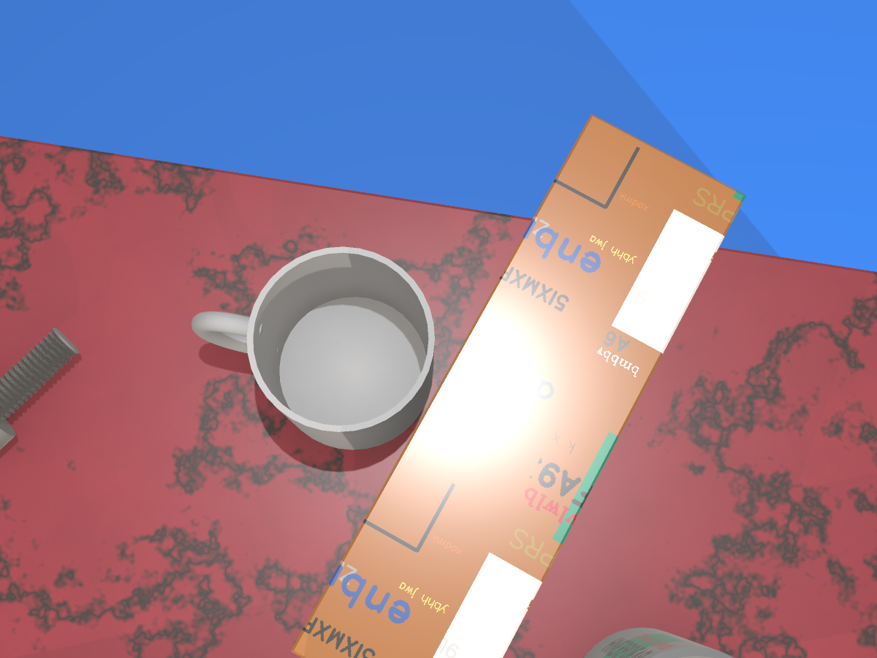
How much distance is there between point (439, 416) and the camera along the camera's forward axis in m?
0.37

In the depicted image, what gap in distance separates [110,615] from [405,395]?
0.656ft

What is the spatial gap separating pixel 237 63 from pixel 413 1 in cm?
22.2

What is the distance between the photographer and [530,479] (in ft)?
1.21

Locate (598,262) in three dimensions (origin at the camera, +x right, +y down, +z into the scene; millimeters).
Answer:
(52, -22, 381)

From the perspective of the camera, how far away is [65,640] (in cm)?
63.7

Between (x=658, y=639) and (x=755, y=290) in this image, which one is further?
(x=755, y=290)

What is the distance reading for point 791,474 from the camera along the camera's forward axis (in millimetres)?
658

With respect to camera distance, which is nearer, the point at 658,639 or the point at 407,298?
the point at 658,639

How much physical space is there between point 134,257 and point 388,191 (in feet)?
2.34

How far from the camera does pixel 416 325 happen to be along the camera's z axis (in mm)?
647

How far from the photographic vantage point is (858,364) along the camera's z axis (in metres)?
0.67

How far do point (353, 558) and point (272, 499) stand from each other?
0.973ft

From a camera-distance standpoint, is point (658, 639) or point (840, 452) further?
point (840, 452)

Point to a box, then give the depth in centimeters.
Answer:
[527,409], 37.2 centimeters

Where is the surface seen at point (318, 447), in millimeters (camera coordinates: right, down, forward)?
(-67, 66, 657)

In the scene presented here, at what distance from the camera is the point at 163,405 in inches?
26.00

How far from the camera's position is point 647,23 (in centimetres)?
141.0
